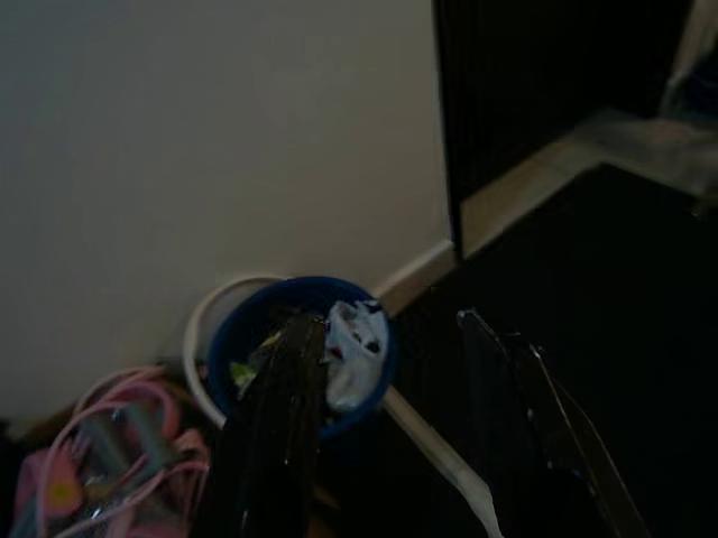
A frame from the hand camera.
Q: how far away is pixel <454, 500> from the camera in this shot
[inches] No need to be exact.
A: Estimated at 30 in.
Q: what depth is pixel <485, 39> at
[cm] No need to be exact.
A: Roughly 91 cm.
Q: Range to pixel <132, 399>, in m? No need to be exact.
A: Estimated at 0.65 m.
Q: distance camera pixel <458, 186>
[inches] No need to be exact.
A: Pixel <458, 186> sits about 38 in away.
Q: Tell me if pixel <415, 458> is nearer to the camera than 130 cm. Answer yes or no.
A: yes
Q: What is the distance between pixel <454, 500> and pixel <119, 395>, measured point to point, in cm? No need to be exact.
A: Close to 55 cm.
